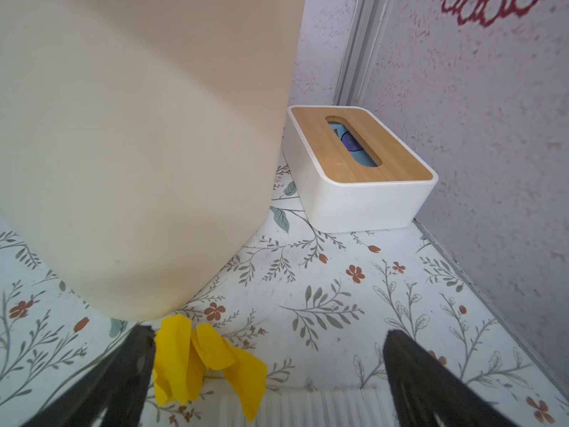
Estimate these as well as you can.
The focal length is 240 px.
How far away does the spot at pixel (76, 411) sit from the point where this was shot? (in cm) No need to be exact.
6
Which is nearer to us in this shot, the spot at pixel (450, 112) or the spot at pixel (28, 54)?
spot at pixel (28, 54)
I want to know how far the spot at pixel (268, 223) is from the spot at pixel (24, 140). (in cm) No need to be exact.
20
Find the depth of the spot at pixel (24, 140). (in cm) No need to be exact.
7
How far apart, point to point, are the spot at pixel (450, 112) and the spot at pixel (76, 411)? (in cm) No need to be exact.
40
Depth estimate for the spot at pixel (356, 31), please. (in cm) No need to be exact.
42
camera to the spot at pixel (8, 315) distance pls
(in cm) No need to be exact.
16
